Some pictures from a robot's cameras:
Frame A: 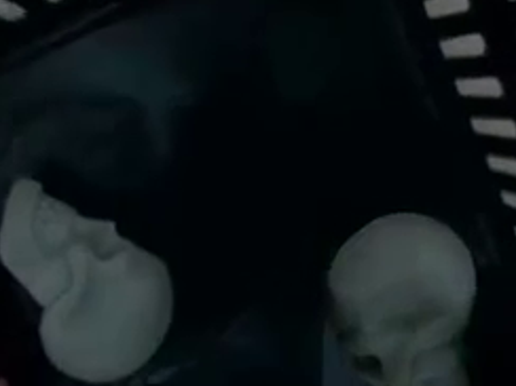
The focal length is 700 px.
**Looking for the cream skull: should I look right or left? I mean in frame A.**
Left.

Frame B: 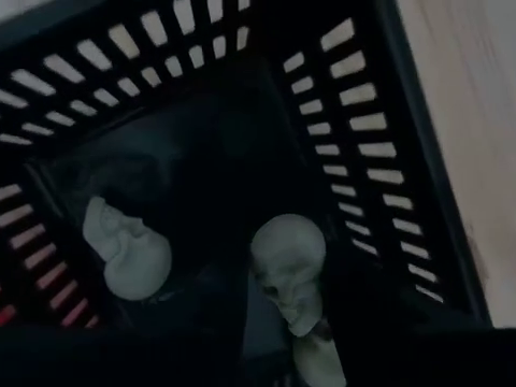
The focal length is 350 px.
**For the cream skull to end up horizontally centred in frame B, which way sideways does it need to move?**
Right.

